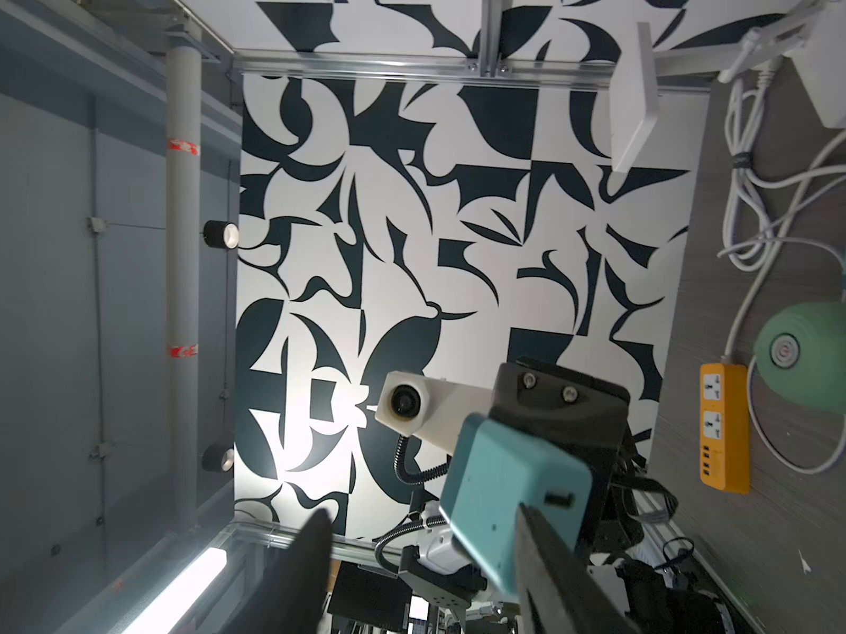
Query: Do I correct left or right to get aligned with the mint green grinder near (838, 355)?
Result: right
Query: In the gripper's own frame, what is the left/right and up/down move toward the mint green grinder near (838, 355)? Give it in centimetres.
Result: 30.4 to the right; 5.3 down
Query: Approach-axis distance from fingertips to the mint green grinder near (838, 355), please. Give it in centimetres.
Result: 16.7
